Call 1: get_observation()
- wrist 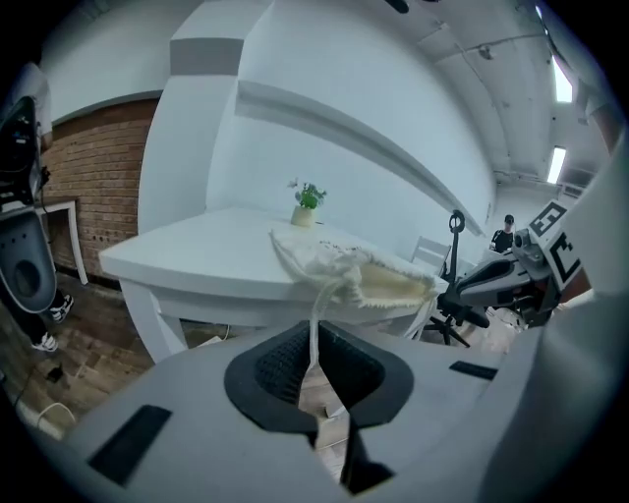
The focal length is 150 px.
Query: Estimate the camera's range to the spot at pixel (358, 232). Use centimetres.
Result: About 123.4 cm.
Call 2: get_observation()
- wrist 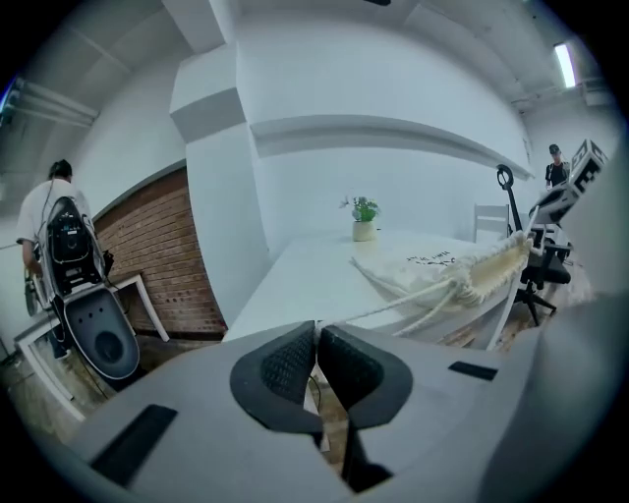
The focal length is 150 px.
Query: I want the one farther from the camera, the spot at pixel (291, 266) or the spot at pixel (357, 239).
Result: The spot at pixel (357, 239) is farther.
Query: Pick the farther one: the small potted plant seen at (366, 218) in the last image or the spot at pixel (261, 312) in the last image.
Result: The small potted plant seen at (366, 218) in the last image is further.
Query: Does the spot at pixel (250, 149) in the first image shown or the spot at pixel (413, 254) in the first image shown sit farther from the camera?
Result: The spot at pixel (413, 254) in the first image shown, I'd say.
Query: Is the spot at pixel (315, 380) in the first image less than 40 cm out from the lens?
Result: No
